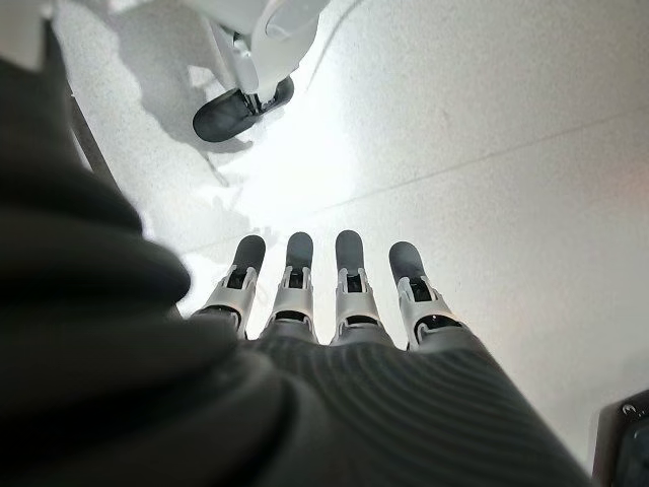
What's the distance to the spot at pixel (209, 145) from the camera position?
approx. 54.8 cm
For this image, determine the depth of the floor at pixel (488, 152).
approx. 62.1 cm
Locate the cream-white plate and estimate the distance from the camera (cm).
not found
